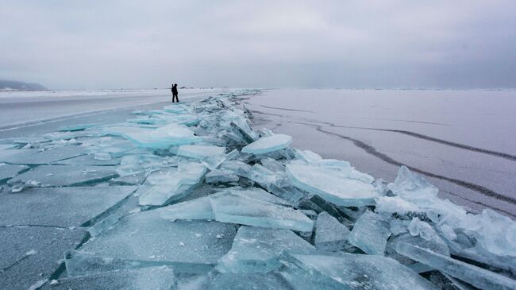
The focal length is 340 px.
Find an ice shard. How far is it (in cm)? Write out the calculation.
Position in the image: (163, 242)
Edges: (67, 261), (232, 242)
Apparent span = √((232 − 67)² + (261 − 242)²) = 166 px
True span ≈ 125.0 cm
Depth = focal length × true span / apparent span = 340 × 125.0 / 166 = 256.0 cm
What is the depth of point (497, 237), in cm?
255.0
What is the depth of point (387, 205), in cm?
312.6
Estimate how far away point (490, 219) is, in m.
2.640
